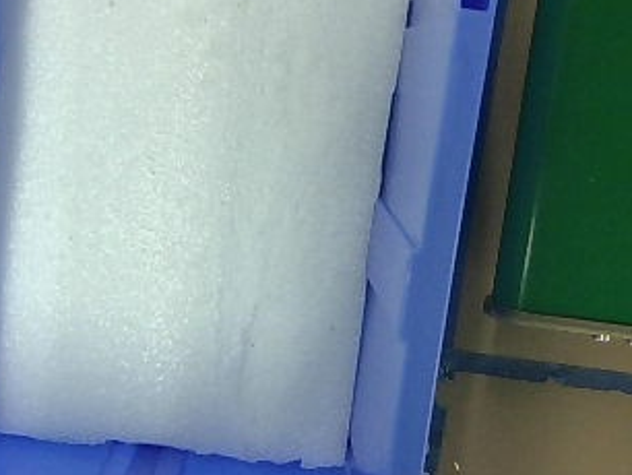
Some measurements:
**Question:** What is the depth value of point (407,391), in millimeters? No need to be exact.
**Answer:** 326 mm

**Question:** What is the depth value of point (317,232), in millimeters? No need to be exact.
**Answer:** 414 mm

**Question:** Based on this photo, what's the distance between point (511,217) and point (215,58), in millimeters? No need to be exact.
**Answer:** 138 mm

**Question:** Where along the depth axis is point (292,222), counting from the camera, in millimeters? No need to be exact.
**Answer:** 413 mm

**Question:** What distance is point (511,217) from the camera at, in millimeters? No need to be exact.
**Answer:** 383 mm

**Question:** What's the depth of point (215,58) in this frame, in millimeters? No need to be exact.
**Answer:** 400 mm

